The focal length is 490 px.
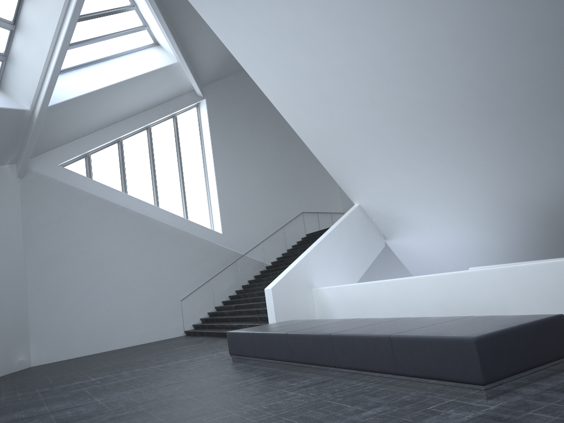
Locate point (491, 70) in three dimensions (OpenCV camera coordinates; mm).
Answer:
(3689, -2487, 8597)

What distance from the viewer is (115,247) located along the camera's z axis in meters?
16.6

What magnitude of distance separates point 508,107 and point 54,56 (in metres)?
10.8

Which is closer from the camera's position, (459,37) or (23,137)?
(459,37)

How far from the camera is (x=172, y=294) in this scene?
58.3 ft

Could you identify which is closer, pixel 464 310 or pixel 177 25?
pixel 464 310

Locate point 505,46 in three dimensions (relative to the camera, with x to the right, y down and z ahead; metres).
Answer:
(3.67, -2.70, 8.00)

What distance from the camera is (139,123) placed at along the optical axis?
59.8 feet

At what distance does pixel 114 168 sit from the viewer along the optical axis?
1783cm

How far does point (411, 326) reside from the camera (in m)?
6.07

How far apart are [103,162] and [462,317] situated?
1461cm

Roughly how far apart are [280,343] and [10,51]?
1069cm

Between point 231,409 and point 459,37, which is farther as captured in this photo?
point 459,37

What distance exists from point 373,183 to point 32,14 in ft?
33.7

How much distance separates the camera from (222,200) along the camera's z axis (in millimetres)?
20374

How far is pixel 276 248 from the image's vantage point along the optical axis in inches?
870

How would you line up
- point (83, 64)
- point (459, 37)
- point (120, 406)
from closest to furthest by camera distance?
point (120, 406), point (459, 37), point (83, 64)

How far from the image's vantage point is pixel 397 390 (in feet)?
17.3

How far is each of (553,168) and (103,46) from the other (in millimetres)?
13438

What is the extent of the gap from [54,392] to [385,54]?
8866 millimetres

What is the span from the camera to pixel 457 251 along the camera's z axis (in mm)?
15850

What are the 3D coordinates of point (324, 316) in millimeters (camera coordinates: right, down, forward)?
(1152, 2832, 13181)

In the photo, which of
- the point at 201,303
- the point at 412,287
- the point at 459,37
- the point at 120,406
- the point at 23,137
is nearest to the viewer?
the point at 120,406
